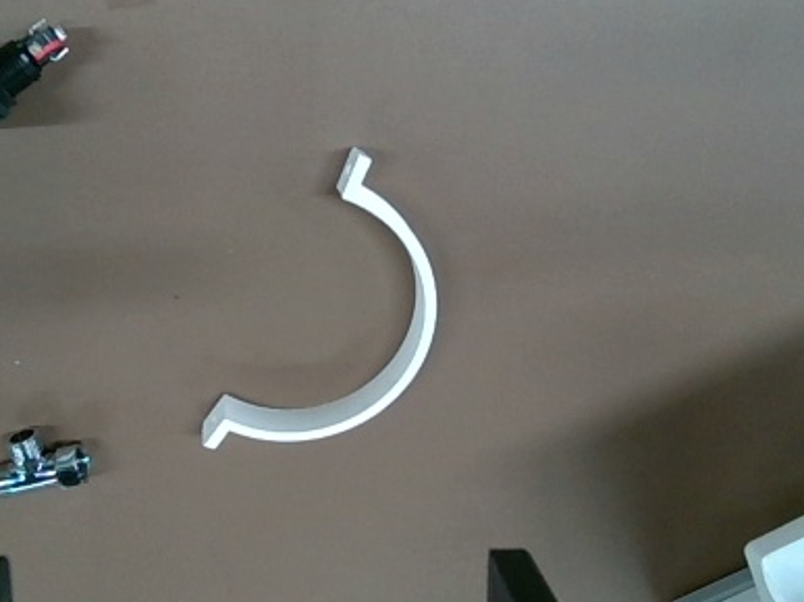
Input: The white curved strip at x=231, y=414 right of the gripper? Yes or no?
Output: No.
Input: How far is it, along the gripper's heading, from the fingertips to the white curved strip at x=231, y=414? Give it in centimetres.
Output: 31.1 cm.
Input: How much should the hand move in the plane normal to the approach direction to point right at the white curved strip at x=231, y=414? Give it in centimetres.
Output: Left by 3.4 cm / down by 5.3 cm.
